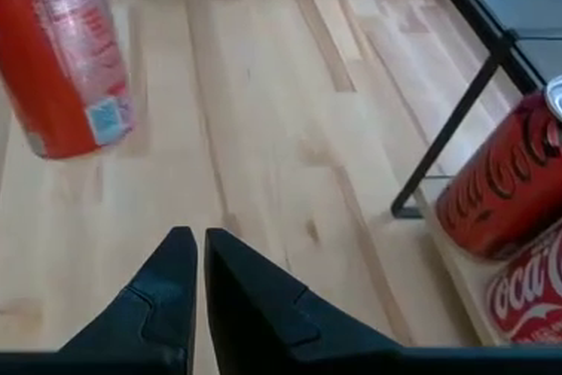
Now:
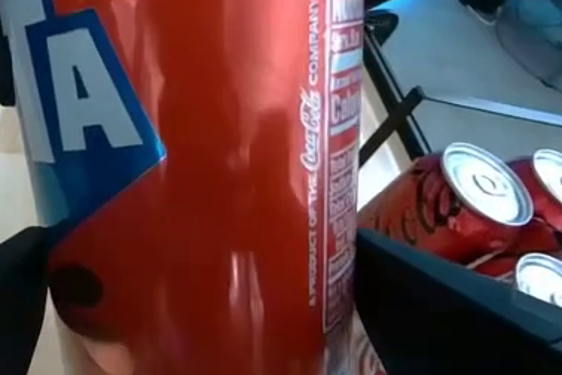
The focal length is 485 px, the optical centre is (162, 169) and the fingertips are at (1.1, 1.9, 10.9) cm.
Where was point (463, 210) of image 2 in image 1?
out of view
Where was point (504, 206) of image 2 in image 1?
out of view
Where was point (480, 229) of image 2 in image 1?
out of view
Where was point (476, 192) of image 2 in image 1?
out of view
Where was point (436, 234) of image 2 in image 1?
[549, 166]
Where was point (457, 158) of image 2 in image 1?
out of view
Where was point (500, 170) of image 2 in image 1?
out of view
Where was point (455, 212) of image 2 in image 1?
out of view
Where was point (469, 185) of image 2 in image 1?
out of view
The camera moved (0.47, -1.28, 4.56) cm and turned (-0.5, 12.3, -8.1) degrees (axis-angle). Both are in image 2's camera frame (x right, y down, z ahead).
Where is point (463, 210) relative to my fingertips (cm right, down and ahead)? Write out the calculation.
Match in image 1: out of view, so can't triangulate
Depth ≈ 24.8 cm
Right of the camera ≈ 15.6 cm
Down from the camera ≈ 2.1 cm
From the fingertips = (right, down, depth) - fingertips = (15.6, 2.1, 24.8) - (1.1, 1.9, 10.9) = (14.5, 0.2, 13.9) cm
Between the fingers? no
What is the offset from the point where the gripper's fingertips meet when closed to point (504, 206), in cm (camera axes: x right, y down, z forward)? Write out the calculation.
Match in image 1: out of view, so can't triangulate
Depth ≈ 25.4 cm
Right of the camera ≈ 18.2 cm
Down from the camera ≈ 1.9 cm
From the fingertips = (right, down, depth) - fingertips = (18.2, 1.9, 25.4) - (1.1, 1.9, 10.9) = (17.1, 0.0, 14.5) cm
Between the fingers? no
